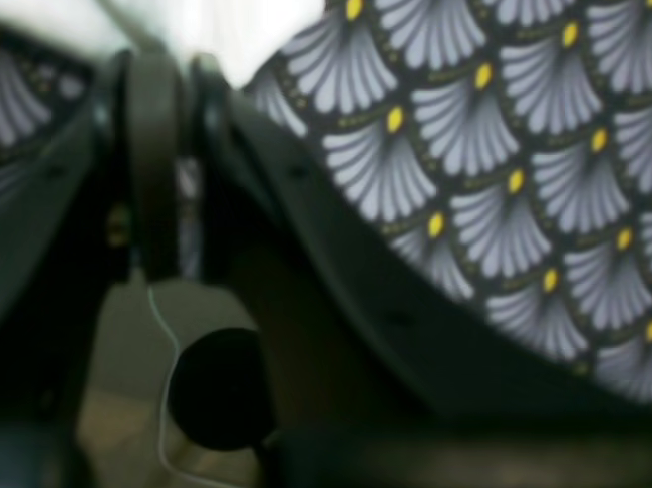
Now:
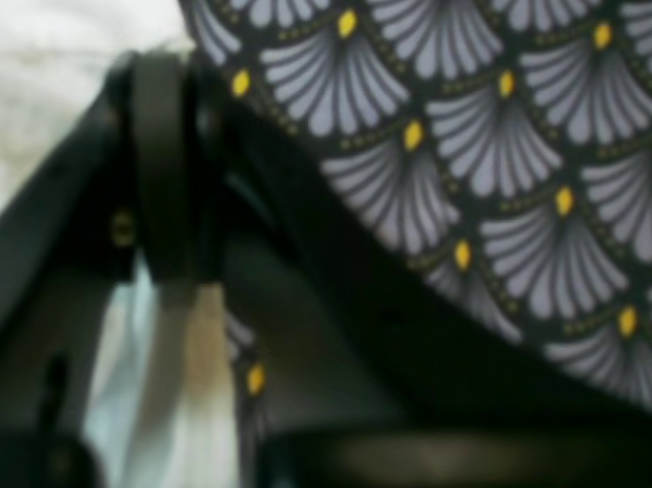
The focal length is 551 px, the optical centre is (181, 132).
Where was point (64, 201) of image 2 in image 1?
on the gripper
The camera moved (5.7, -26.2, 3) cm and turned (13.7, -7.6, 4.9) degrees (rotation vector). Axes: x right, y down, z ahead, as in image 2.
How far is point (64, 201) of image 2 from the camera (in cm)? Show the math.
Same point in image 1: it moves with the camera, so can't triangulate
Depth ≈ 7.7 cm
